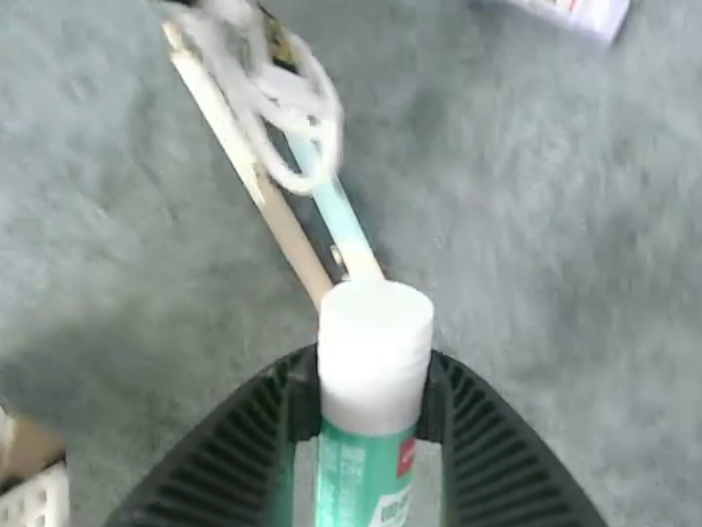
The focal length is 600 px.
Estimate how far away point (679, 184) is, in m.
0.245
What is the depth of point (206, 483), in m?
0.089
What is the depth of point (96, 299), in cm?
26.4
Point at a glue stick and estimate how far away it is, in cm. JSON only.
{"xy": [375, 328], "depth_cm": 11.2}
